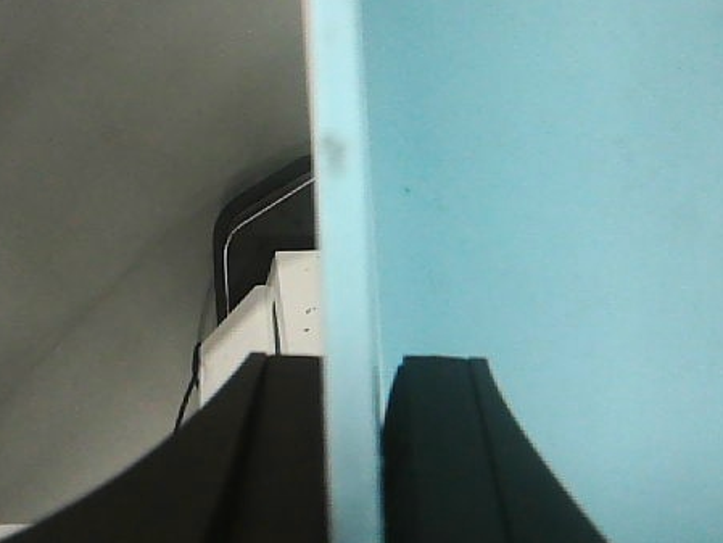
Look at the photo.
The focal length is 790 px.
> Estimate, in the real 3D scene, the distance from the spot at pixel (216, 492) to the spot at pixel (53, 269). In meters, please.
1.027 m
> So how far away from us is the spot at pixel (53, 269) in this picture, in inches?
40.6 in
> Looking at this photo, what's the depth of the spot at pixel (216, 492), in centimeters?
8.0 cm
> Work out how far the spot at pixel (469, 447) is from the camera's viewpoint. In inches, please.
3.6 in
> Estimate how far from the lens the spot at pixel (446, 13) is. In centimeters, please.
19.4 cm
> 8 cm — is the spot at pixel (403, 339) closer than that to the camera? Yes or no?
no
